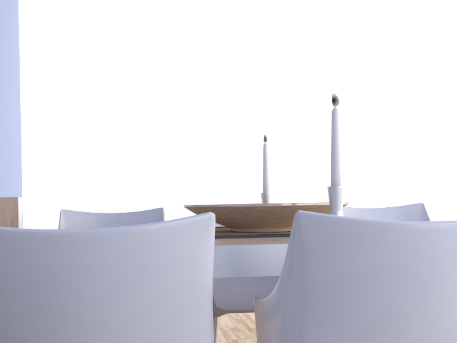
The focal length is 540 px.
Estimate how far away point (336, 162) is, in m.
1.272
